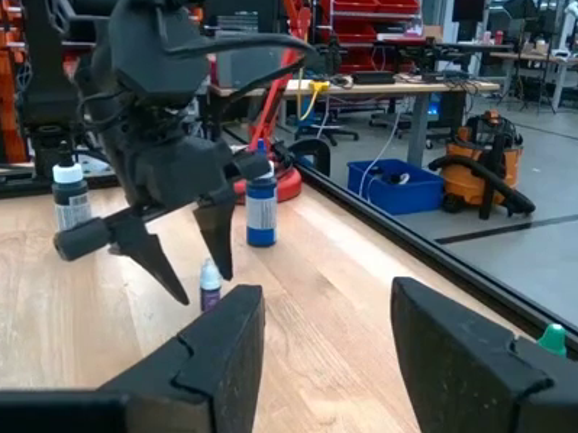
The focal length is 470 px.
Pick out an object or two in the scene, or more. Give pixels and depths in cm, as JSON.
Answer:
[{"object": "small bottle", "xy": [209, 284], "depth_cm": 39.1}]

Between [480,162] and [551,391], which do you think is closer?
[551,391]

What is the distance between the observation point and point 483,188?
291.8 cm

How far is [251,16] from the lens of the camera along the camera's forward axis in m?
3.985

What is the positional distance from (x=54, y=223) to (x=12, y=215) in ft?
0.227

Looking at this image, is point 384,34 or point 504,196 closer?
point 504,196

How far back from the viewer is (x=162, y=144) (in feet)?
1.131

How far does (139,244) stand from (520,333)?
32.3 centimetres

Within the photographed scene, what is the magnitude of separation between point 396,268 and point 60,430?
47.8 centimetres

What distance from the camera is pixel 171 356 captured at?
0.067 meters

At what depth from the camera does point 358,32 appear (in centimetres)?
355.9

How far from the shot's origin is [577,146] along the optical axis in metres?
4.574

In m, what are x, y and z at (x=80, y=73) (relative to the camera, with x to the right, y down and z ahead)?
(-0.155, -0.107, 0.344)

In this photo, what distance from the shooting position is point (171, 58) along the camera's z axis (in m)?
0.293

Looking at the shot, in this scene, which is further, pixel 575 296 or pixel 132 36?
pixel 575 296

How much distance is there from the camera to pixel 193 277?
467 mm

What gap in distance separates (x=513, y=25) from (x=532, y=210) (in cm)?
245.2

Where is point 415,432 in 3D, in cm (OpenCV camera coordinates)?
(8.0, 13.7, 29.7)
